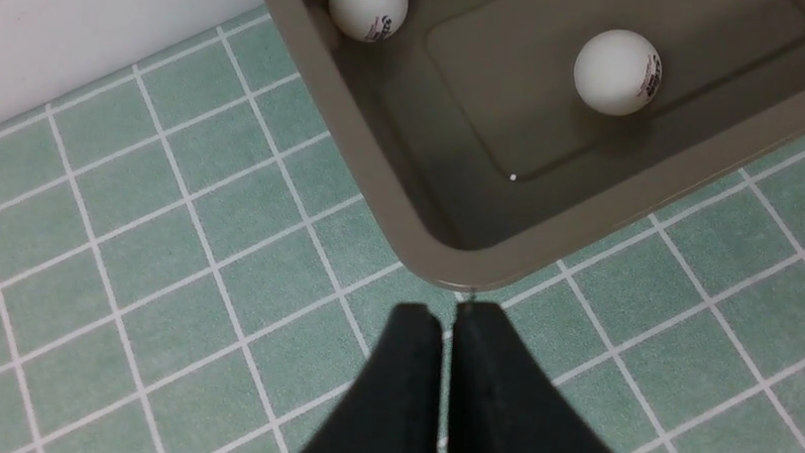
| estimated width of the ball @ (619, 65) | 4cm |
